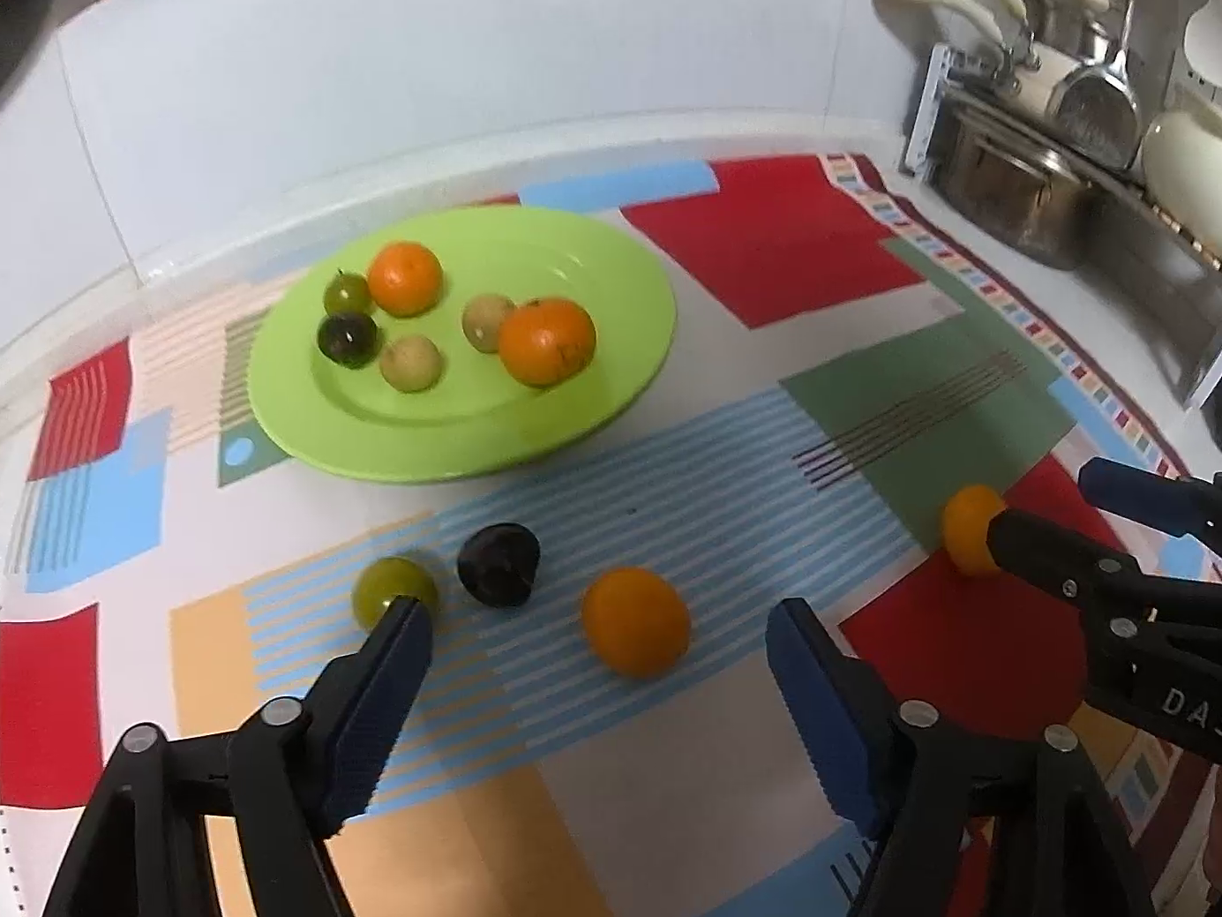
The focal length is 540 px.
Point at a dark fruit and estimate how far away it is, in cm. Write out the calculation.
Pixel: (498, 562)
Edges: (486, 607), (508, 522)
Apparent span = sqrt((508 - 486)^2 + (607 - 522)^2) = 88 px
Real span: about 2.8 cm
Depth = focal length * real span / apparent span = 540 * 2.8 / 88 = 17.2 cm
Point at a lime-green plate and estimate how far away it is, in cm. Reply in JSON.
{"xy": [604, 411], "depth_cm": 20.9}
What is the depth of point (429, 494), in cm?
20.6
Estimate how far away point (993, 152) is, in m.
0.337
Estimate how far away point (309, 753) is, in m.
0.065
